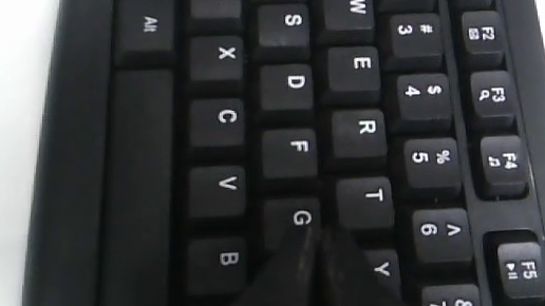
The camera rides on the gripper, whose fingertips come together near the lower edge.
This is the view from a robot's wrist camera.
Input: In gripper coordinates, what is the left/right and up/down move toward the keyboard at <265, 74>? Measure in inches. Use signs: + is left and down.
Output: (0.5, -1.6)
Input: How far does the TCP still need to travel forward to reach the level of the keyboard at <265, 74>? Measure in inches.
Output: 1.6
